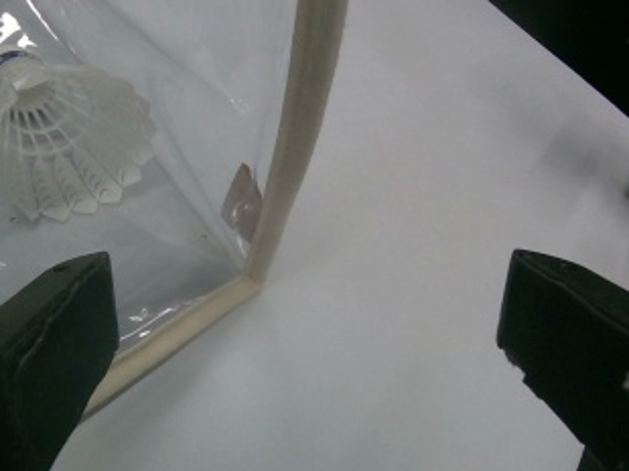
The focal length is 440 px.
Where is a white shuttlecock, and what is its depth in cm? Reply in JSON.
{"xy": [74, 128], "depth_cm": 18.9}
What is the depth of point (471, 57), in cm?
42.5
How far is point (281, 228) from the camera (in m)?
0.164
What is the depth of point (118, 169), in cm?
19.7
